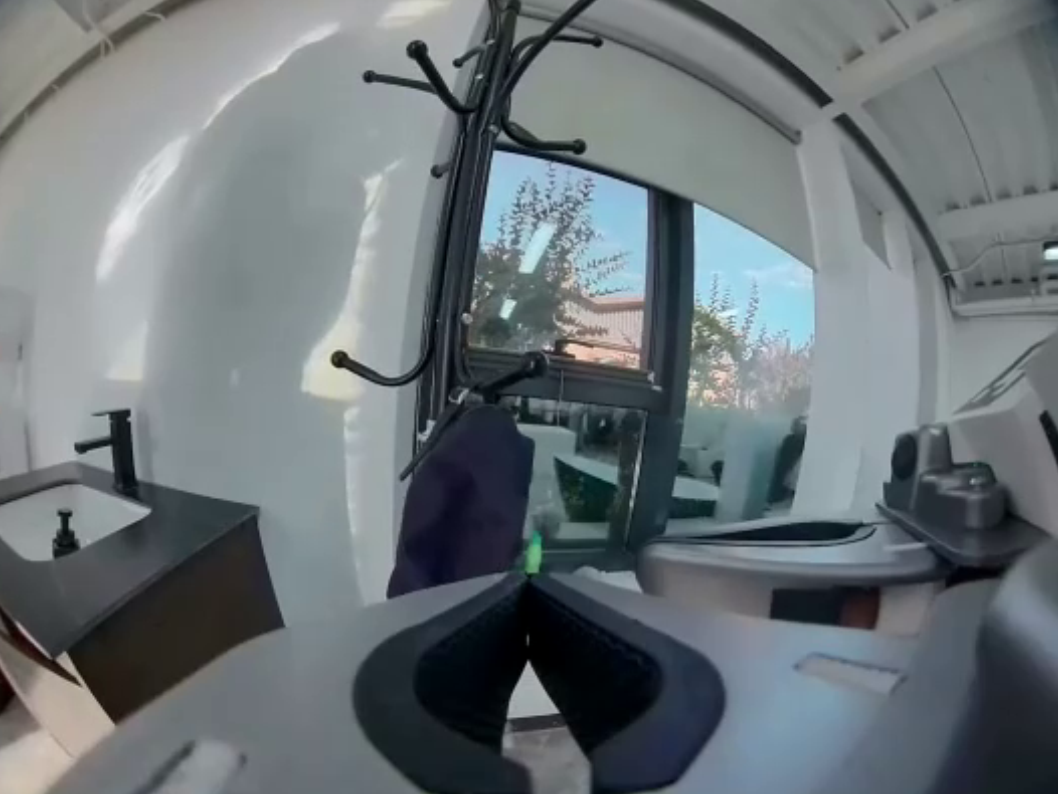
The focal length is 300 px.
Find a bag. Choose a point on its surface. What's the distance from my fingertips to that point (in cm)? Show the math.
Where the fingertips would meet: at (540, 570), depth ≈ 11.0 cm
Bag: at (463, 505), depth ≈ 21.9 cm
Forward = object depth − fingertip depth = 21.9 − 11.0 = 10.9 cm
Right of the fingertips ≈ -4.9 cm
Down from the fingertips ≈ 0.2 cm
Distance = √(forward² + right² + down²) = √(10.9² + (-4.9)² + 0.2²) = 12.0 cm
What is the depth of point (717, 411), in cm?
106.1
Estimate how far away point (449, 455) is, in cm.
21.7
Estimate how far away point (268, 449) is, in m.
0.50
